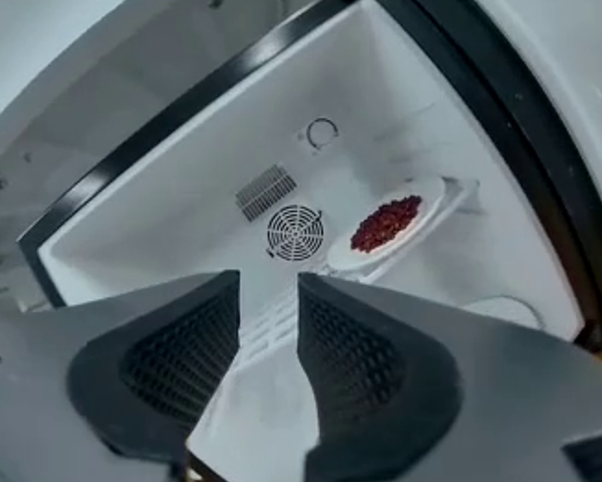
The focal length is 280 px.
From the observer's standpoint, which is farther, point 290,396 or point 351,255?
point 290,396

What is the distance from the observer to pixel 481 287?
409mm

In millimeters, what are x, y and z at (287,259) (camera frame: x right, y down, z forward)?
(-20, 27, 422)

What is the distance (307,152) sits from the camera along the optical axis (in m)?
0.399

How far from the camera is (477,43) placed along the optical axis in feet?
0.458

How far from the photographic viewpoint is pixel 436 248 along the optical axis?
436mm

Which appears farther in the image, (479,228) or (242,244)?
(242,244)

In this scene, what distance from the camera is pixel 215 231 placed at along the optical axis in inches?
16.38

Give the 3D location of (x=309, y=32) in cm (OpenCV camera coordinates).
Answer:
(1.1, -16.0, 17.8)

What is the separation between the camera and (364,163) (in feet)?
1.327

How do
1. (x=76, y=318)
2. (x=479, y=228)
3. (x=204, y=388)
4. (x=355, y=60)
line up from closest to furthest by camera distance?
(x=76, y=318) < (x=204, y=388) < (x=355, y=60) < (x=479, y=228)

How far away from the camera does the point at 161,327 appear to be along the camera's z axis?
2.89 inches

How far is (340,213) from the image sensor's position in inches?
16.42

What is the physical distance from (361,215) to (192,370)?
35.6 cm

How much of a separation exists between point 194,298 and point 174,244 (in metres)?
0.358

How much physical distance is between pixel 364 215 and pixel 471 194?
16.8 centimetres

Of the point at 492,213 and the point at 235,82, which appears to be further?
the point at 492,213

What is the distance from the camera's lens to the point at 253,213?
1.353ft

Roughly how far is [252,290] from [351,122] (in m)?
0.292

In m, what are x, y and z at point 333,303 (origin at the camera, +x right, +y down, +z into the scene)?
(0.011, 0.021, 0.097)

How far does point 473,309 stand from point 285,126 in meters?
0.378

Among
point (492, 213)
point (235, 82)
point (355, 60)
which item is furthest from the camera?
point (492, 213)
